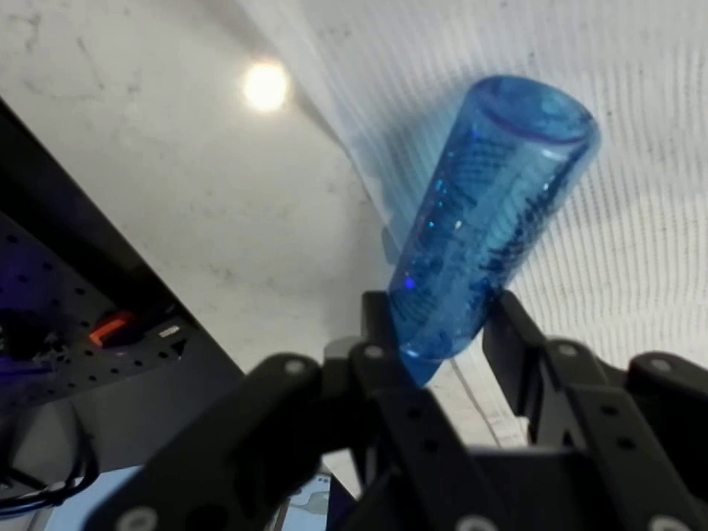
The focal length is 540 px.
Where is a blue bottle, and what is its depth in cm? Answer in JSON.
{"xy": [488, 206], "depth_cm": 13.0}
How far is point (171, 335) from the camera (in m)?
0.315
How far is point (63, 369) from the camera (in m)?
0.398
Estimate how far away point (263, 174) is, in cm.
15.8
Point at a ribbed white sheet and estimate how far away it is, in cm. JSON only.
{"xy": [680, 243], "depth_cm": 16.5}
